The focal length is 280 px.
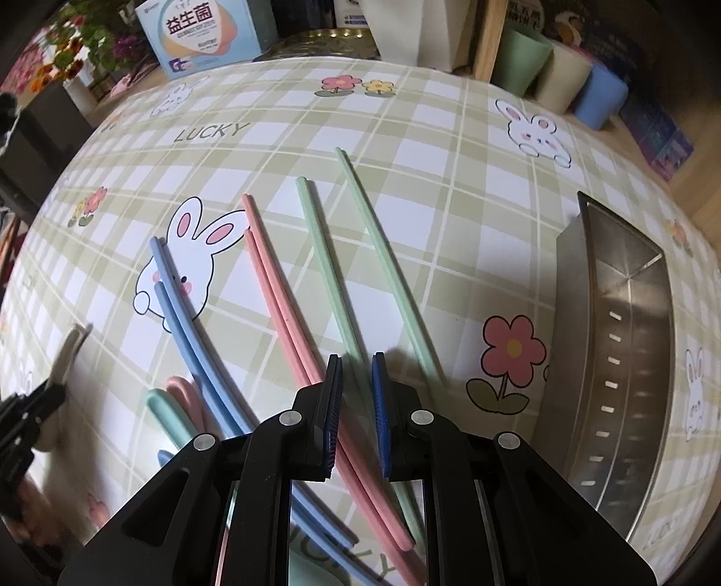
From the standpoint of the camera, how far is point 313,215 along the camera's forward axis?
160 mm

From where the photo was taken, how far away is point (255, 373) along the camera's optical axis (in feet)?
0.429

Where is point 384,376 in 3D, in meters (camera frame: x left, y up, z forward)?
(-0.011, -0.029, 0.102)

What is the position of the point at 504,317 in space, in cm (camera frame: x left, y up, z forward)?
(-8.0, -0.9, 13.4)

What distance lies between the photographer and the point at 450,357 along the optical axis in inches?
5.08

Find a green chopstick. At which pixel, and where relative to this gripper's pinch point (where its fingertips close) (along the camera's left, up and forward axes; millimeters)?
(325,271), offset (17, 52, 18)

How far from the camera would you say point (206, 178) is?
18.1cm

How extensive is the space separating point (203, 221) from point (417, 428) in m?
0.179

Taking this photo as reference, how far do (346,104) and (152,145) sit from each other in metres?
0.222

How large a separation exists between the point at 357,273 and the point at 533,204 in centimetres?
13.6

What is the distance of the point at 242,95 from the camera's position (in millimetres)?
228

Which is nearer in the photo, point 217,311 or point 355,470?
point 355,470

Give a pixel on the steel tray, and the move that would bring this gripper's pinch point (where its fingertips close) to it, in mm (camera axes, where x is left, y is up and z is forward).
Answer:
[586,316], offset (-104, 29, -34)

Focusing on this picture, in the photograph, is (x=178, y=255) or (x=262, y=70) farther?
(x=262, y=70)

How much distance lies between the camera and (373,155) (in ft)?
0.581

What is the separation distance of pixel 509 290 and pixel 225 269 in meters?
0.164

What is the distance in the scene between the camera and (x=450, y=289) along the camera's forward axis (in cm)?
14.1

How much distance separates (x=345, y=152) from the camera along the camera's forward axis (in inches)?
7.05

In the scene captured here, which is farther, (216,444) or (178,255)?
(178,255)
